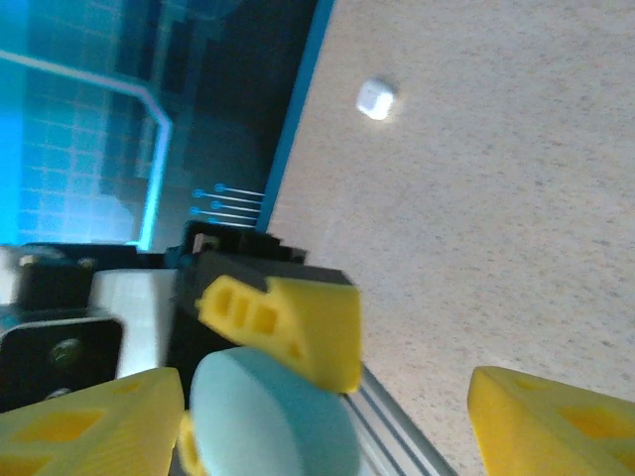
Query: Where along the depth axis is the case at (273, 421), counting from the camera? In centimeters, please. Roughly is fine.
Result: It's about 10 centimeters away.
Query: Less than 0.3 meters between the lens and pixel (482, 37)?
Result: No
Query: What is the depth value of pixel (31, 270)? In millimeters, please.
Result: Looks like 130 millimeters.
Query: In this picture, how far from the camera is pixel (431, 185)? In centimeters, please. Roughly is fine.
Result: 43 centimeters.
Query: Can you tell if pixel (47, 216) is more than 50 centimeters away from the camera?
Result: Yes
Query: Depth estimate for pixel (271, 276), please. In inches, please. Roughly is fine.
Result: Around 5 inches.
